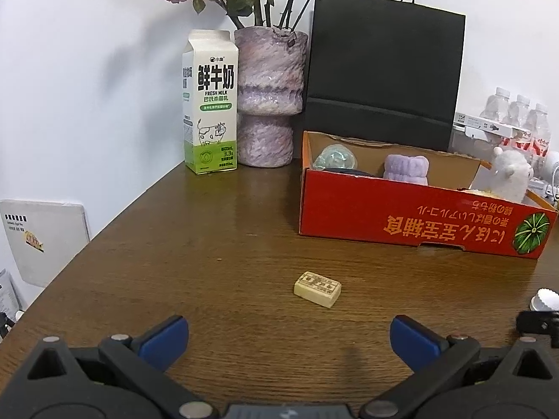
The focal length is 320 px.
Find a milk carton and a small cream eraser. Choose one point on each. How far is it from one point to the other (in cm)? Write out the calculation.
Milk carton: at (209, 55), depth ~ 39.5 cm
Small cream eraser: at (313, 287), depth ~ 23.3 cm
Gap across the image ~ 33.2 cm
Depth gap = 39.5 - 23.3 = 16.2 cm
Straight-line distance = sqrt(gap across the image**2 + depth gap**2) = sqrt(33.2**2 + 16.2**2) = 36.9 cm
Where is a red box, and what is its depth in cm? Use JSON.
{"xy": [339, 205], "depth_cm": 30.1}
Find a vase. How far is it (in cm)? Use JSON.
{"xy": [271, 53], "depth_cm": 42.3}
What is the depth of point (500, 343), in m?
0.20
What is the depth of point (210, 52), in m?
0.39
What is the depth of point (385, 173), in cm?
46.2
